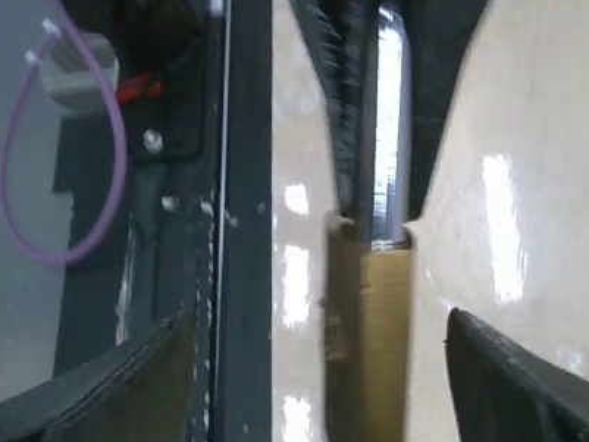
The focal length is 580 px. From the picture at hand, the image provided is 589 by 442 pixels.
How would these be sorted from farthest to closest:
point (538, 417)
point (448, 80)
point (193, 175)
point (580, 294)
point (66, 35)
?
point (66, 35) → point (193, 175) → point (580, 294) → point (448, 80) → point (538, 417)

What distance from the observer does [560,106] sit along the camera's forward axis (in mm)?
387

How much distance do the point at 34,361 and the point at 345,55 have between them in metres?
0.37

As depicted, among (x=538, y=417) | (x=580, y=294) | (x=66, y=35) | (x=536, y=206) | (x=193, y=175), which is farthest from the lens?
(x=66, y=35)

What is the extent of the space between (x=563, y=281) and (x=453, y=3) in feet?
0.96

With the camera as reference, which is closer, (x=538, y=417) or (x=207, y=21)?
(x=538, y=417)

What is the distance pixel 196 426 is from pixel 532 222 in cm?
25.1

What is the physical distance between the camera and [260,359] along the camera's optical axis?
0.37m

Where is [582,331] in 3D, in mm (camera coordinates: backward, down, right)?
(-334, 66, 173)

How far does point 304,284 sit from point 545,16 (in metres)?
0.26

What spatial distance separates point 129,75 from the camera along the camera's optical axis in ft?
1.48

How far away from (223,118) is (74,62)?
0.14m

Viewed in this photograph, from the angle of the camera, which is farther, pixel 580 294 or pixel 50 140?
pixel 50 140

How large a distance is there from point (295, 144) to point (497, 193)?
0.14 m

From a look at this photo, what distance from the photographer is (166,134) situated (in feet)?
1.43

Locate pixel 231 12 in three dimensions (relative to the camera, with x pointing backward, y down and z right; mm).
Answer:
(-479, -168, -50)

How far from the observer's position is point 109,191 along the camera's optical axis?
429 mm

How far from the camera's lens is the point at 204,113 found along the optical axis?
438 mm

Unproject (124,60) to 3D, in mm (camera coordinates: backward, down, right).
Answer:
(-438, -117, -125)

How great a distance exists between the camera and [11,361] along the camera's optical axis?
0.40 metres

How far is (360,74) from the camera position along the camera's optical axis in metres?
0.11

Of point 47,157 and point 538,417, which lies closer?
point 538,417

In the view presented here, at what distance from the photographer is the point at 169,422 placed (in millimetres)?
128
